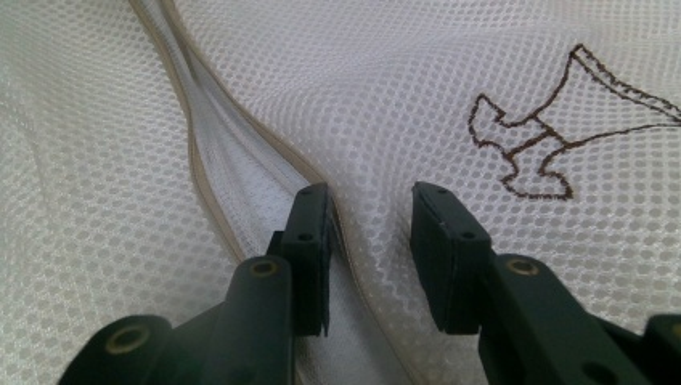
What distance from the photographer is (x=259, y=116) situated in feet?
0.392

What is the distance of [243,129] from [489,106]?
0.085 meters

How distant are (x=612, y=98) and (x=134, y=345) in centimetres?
16.4

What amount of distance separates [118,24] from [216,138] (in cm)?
8.9

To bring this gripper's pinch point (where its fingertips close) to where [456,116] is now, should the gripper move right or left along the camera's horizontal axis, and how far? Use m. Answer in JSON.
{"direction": "right", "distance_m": 0.028}

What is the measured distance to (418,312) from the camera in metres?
0.083

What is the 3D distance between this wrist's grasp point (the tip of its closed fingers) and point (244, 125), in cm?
5.2

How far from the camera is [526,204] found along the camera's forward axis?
9.5 cm

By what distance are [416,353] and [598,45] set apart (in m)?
0.146

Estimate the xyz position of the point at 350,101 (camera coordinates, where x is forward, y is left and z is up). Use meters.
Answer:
(0.113, -0.004, 0.029)

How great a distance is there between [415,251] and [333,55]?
9.1cm

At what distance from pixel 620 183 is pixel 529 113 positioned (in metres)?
0.037

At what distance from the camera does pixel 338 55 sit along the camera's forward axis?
141mm

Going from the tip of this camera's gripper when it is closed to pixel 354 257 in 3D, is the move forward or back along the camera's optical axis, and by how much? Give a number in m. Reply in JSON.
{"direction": "back", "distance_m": 0.022}

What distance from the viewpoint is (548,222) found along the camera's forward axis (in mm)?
92

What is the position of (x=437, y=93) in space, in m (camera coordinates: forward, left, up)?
(0.115, -0.032, 0.033)

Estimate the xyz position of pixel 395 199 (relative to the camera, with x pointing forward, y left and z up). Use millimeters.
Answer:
(97, -16, -2)

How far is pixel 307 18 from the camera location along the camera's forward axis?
0.533 feet

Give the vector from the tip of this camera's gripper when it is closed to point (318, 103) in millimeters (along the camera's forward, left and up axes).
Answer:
(2, 16, 36)

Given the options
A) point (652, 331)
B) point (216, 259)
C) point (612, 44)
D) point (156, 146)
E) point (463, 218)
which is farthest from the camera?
point (612, 44)

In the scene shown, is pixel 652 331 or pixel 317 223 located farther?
pixel 317 223

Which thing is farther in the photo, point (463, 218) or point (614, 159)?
point (614, 159)

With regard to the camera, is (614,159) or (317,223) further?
(614,159)

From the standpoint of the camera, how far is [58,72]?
13.8 cm

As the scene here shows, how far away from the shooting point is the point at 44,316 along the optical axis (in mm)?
87

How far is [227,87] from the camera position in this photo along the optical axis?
0.130 meters

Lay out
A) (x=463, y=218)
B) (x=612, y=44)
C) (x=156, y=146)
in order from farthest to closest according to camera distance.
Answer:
(x=612, y=44) > (x=156, y=146) > (x=463, y=218)
